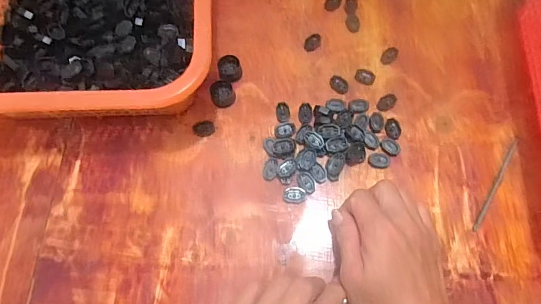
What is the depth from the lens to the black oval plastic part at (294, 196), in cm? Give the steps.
Edge pixels: (282, 195), (306, 195)
Actual size parallel to the image plane ≈ 2.4 cm
Size in the image = 306 - 282 = 24 px
Focal length ≈ 370 px
Depth = focal length × actual size / size in the image = 370 × 2.4 / 24 = 37.0 cm
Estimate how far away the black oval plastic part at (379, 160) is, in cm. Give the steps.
Edge pixels: (367, 160), (390, 160)
Actual size parallel to the image plane ≈ 2.3 cm
Size in the image = 390 - 367 = 23 px
Depth = focal length × actual size / size in the image = 370 × 2.3 / 23 = 37.0 cm
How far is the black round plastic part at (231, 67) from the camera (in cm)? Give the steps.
Edge pixels: (230, 54), (230, 82)
Actual size parallel to the image plane ≈ 3.1 cm
Size in the image = 82 - 54 = 28 px
Depth = focal length × actual size / size in the image = 370 × 3.1 / 28 = 41.0 cm
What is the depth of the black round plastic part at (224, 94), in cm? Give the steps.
Edge pixels: (222, 80), (222, 108)
Actual size parallel to the image plane ≈ 3.0 cm
Size in the image = 108 - 80 = 28 px
Depth = focal length × actual size / size in the image = 370 × 3.0 / 28 = 39.6 cm
